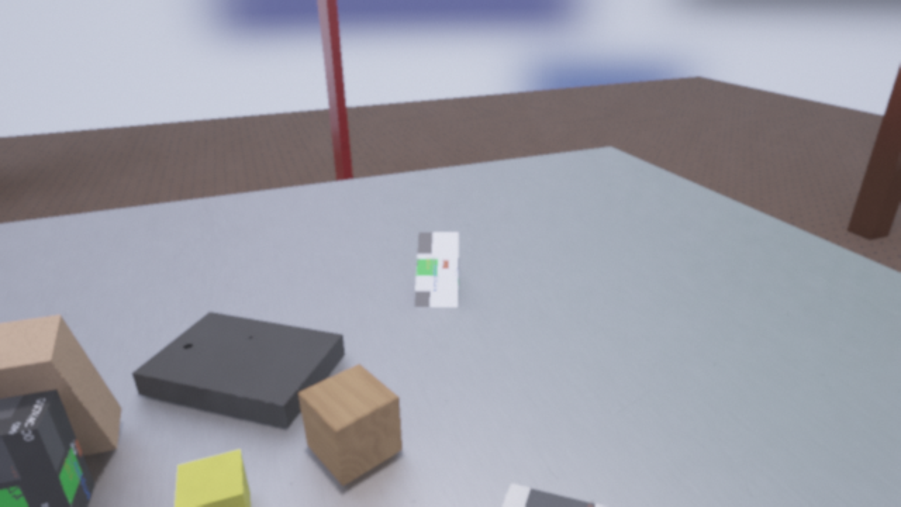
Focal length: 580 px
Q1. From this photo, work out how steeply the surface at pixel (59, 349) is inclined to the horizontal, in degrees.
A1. Roughly 88 deg.

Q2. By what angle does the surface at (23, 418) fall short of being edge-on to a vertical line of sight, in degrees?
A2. Roughly 90 deg.

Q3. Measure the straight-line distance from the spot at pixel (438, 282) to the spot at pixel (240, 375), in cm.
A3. Roughly 24.2 cm.

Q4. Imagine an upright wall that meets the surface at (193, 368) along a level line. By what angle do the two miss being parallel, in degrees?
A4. Roughly 90 deg.

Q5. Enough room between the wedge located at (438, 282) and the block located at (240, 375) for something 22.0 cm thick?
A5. No.

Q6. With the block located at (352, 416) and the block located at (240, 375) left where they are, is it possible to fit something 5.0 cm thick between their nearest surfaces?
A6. No.

